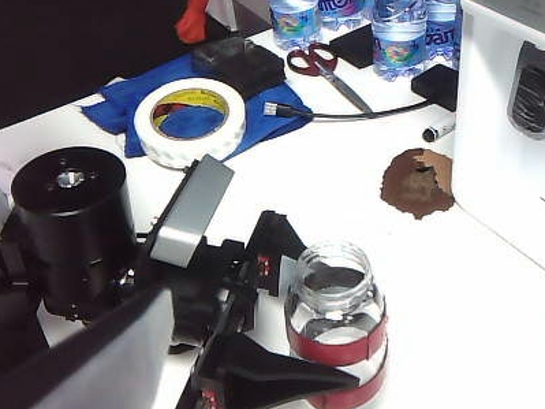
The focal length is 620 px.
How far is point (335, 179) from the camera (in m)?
0.644
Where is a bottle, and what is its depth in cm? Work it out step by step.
Position in the image: (399, 3)
Endpoints: (373, 10), (425, 10)
Size in pixels = 425 - 373 = 52 px
Actual size ≈ 6.2 cm
Depth = focal length · actual size / size in pixels = 620 · 6.2 / 52 = 73.9 cm
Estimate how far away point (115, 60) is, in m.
2.449
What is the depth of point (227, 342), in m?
0.367
